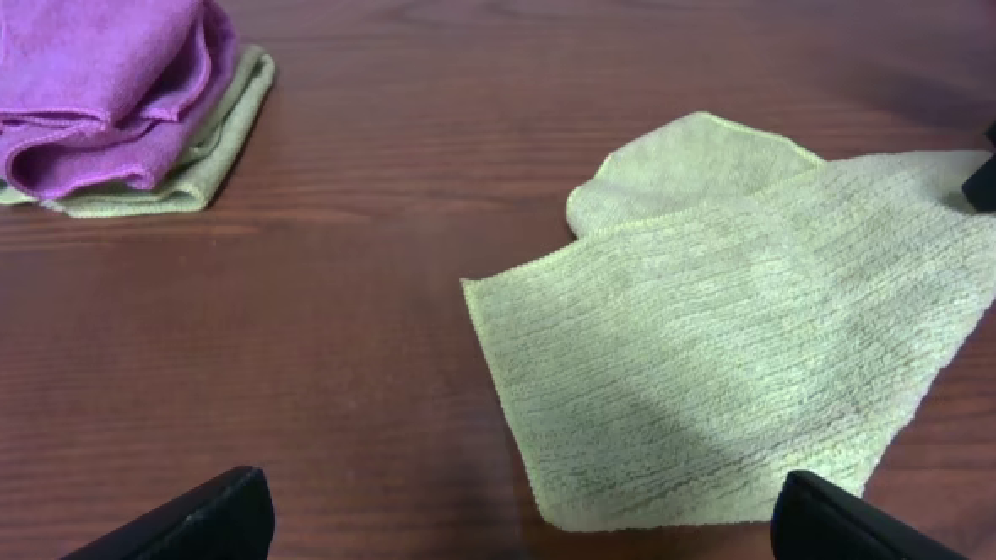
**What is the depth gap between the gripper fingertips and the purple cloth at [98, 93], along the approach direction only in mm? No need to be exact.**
204 mm.

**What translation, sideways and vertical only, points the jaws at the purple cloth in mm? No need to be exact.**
Left 199 mm and up 49 mm.

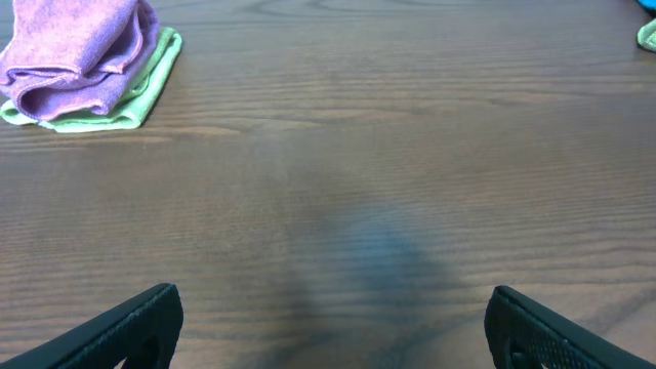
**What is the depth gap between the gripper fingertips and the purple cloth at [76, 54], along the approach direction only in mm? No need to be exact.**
205 mm.

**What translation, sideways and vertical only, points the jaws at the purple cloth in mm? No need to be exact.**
Left 199 mm and up 50 mm.

